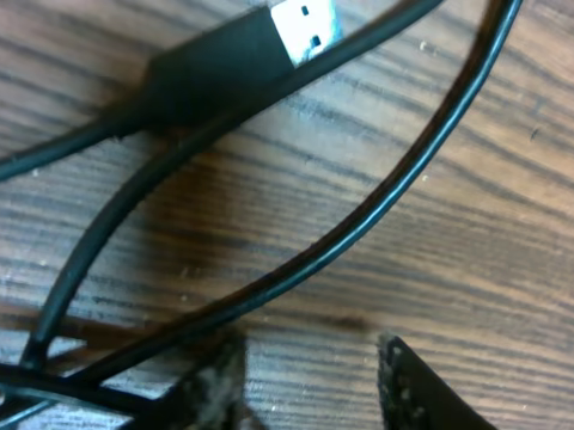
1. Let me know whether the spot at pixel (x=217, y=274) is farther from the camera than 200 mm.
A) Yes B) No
B
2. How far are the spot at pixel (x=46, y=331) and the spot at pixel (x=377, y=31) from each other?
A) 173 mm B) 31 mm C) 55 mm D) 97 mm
D
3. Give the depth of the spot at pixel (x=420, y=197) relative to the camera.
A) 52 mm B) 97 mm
B
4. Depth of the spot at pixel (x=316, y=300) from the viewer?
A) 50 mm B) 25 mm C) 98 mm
C
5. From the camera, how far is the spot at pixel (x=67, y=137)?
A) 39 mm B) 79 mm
B
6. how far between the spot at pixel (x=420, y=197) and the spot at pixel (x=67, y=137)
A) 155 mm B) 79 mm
B
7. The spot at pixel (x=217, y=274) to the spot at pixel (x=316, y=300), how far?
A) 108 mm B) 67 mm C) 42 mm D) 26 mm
D
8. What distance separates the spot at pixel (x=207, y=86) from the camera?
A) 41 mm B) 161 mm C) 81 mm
C
